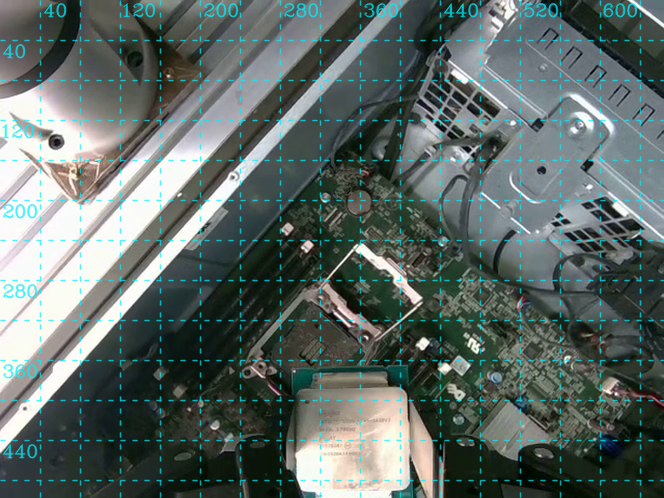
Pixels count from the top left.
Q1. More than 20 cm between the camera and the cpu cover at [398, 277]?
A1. Yes.

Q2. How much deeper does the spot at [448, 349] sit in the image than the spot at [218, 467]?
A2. That's about 22.0 cm.

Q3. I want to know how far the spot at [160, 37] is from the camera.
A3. Around 36.6 cm.

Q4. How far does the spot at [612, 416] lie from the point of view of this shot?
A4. 31.8 cm, roughly.

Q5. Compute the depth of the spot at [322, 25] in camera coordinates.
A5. Roughly 37.1 cm.

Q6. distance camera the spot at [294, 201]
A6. About 33.6 cm.

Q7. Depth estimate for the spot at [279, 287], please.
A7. The camera is 32.9 cm from the spot at [279, 287].

